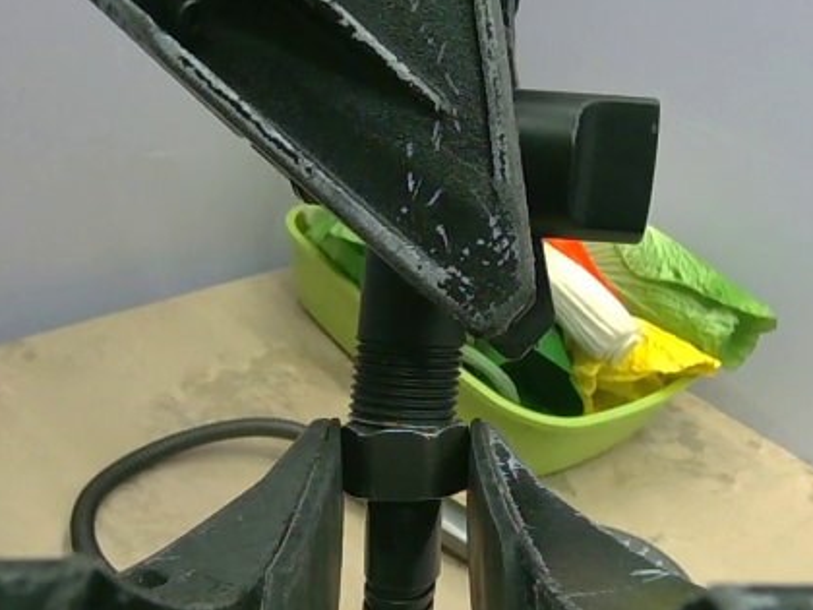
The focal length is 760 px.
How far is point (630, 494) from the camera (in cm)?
60.5
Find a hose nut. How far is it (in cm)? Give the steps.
Position in the image: (401, 457)
Endpoints: (404, 501), (405, 431)
Span in pixels = √((405 - 404)² + (501 - 431)²) = 70 px
Real span ≈ 1.2 cm
Depth = focal length · real span / span in pixels = 760 · 1.2 / 70 = 13.0 cm
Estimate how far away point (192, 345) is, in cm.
62.1
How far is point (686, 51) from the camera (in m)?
0.69
